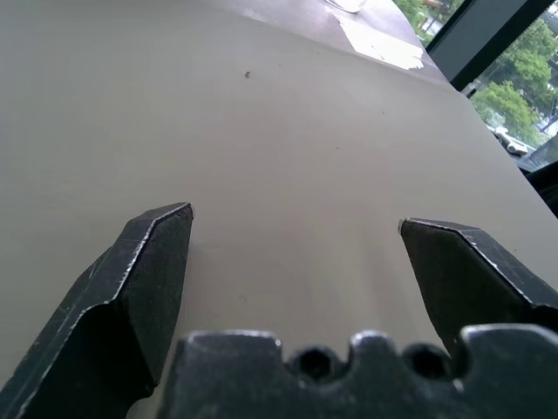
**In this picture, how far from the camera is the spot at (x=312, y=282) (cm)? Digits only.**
11.1

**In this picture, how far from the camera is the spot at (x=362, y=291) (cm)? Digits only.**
11.4

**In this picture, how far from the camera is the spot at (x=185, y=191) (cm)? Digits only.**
11.2

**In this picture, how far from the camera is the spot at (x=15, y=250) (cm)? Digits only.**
7.9

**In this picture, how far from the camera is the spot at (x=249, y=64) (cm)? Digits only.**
18.7

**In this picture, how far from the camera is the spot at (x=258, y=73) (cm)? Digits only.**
18.5

